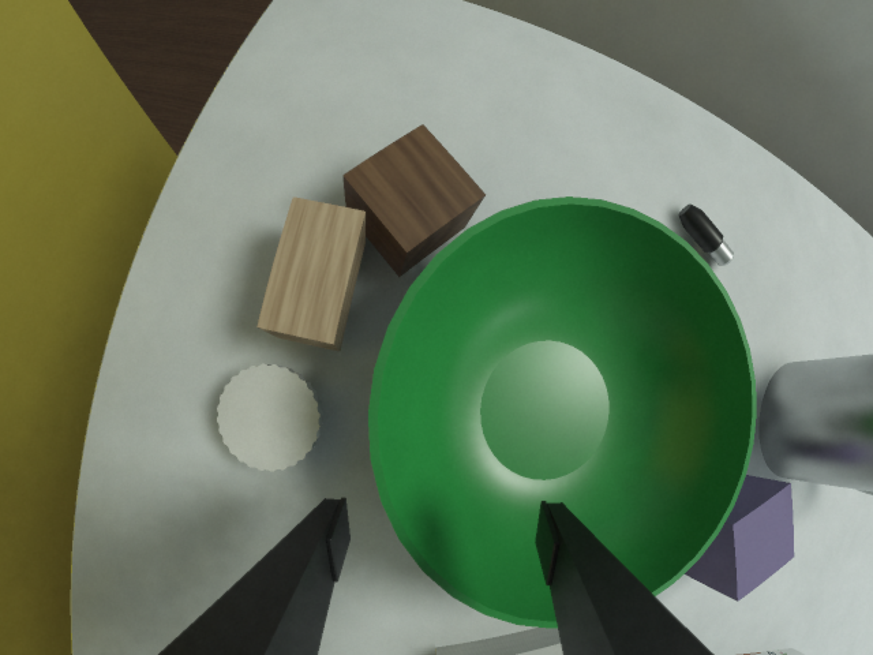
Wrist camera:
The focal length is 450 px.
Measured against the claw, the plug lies right.
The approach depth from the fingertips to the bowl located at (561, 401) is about 76 mm.
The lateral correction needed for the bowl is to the right.
